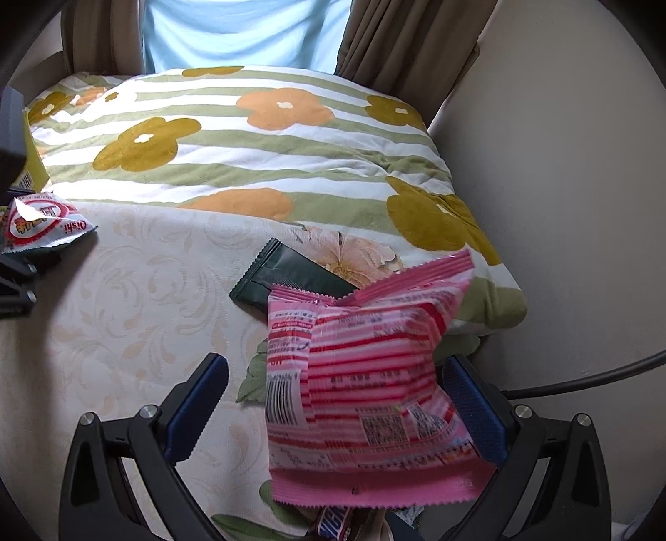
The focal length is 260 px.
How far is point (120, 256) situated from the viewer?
0.454ft

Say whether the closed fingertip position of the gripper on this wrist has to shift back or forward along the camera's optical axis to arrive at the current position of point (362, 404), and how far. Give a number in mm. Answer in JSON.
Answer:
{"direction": "back", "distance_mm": 55}

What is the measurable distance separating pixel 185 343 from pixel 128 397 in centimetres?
5.4

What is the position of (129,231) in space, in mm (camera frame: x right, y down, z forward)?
(-158, -40, 148)

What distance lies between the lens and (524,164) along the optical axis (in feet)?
1.59

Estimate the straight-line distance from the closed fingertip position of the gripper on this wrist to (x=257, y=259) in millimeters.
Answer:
82

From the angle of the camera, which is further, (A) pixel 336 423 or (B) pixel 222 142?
(B) pixel 222 142

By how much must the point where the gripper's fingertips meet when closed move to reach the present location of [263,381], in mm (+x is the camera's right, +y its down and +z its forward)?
(-41, 19, 5)

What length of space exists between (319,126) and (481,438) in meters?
0.68

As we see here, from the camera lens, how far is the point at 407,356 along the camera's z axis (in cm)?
7.3

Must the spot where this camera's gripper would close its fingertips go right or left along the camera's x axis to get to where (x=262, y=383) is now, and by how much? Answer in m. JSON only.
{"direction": "left", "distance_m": 0.041}

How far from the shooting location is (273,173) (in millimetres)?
451

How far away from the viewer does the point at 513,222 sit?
1.738 ft

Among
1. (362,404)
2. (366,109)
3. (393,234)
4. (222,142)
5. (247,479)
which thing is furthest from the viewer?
(366,109)

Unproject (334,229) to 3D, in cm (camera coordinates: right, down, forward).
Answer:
(0.2, -7.5, 35.4)

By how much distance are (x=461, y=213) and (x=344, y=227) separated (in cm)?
28.7

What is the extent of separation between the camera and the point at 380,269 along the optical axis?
18.2 cm

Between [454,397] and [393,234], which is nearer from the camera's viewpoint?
[454,397]

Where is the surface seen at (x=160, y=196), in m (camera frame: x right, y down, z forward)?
(-0.313, -0.157, 0.365)

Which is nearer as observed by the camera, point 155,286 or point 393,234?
point 155,286

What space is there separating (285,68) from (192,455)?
1.08m

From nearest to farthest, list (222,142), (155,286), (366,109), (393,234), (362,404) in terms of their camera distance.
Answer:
(362,404) → (155,286) → (393,234) → (222,142) → (366,109)

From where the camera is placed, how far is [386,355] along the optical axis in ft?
0.24

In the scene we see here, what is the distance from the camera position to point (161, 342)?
0.413 ft

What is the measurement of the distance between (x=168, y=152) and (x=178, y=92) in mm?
365

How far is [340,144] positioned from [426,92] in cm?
65.9

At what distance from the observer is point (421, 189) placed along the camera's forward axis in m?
0.50
